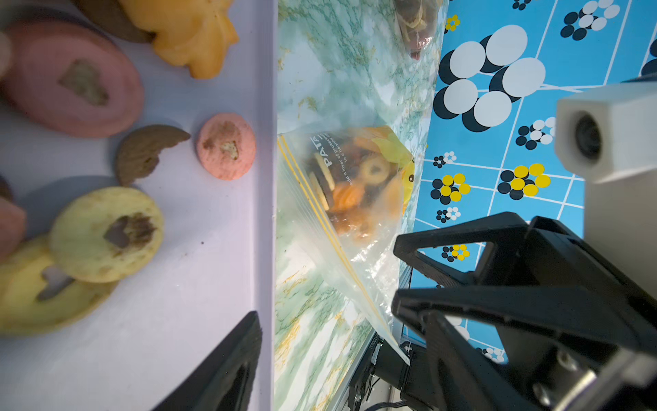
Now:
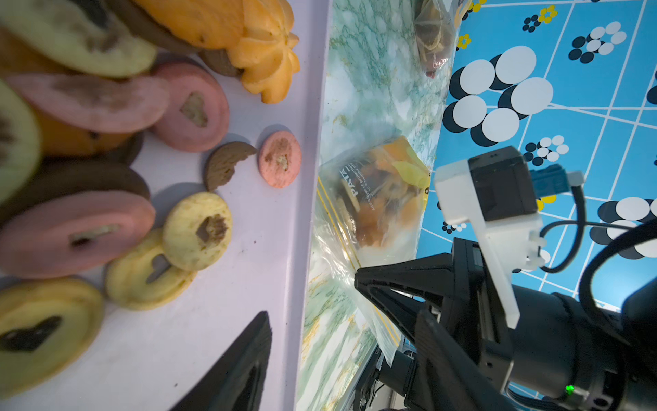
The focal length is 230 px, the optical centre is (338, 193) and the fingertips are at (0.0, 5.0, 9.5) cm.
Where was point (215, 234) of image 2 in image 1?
[137, 236]
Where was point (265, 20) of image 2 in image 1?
out of view
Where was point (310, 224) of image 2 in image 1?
[273, 219]
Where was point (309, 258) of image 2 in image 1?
[276, 257]
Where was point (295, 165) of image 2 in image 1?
[248, 153]
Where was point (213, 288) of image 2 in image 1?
[146, 299]
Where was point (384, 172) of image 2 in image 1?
[364, 150]
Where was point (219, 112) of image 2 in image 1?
[126, 86]
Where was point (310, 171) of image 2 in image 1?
[268, 159]
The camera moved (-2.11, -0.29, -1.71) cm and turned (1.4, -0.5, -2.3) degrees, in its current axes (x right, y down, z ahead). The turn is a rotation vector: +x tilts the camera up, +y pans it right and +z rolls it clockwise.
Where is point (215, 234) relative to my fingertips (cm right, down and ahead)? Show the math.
Same point in image 1: (137, 236)
Lens distortion: small
Corrected for the turn = (137, 236) rotated by (-1.4, 0.5, 2.3) degrees = (138, 233)
Parallax in x = 138 - 215 = -77 px
Pixels from centre = 138 - 338 = -200 px
Depth = (focal length * move right - pixels from centre * move ahead) / parallax = (230 * (-2.11) - (-200) * (-1.71)) / (-77) = (-485.3 - 342) / (-77) = -827.3 / (-77) = 10.7 cm
Right of the camera = (x - centre x) * depth / focal length = (215 - 338) * 10.7 / 230 = -5.7 cm
Down from the camera = (y - centre y) * depth / focal length = (234 - 193) * 10.7 / 230 = 1.9 cm
Offset = (right, down, depth) - fingertips = (-5.7, 1.9, 10.7) - (0.0, 5.0, 9.5) = (-5.7, -3.1, 1.2) cm
Is that point where the fingertips would close? no
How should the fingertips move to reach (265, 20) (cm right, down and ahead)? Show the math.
Same point in image 1: out of view, so can't triangulate
Estimated depth ~ 9.4 cm
Right of the camera ~ -3.0 cm
Down from the camera ~ -6.6 cm
Offset = (right, down, depth) - fingertips = (-3.0, -6.6, 9.4) - (0.0, 5.0, 9.5) = (-3.0, -11.6, -0.1) cm
Is that point where the fingertips would close? no
